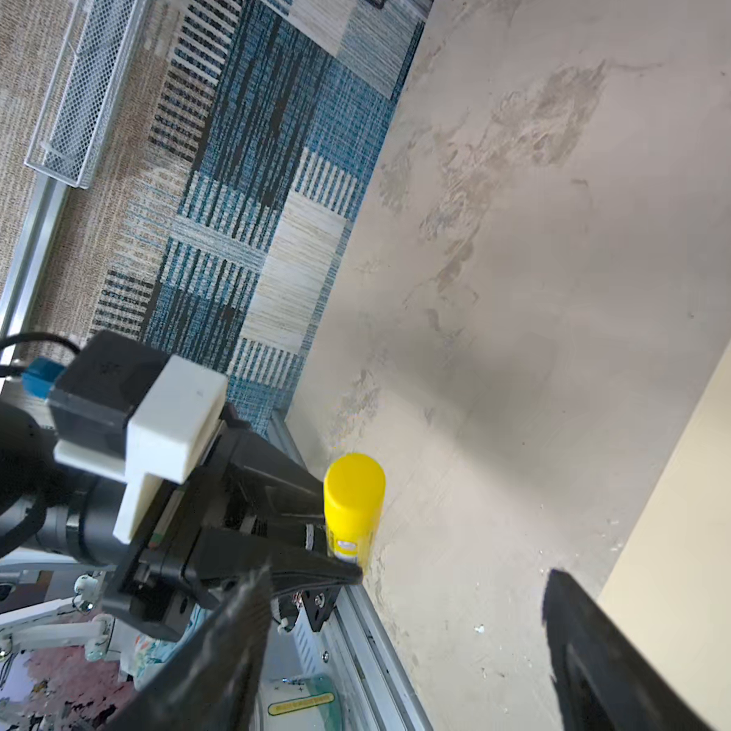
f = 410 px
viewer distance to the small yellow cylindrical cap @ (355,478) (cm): 16.8
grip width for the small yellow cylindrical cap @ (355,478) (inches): 0.9
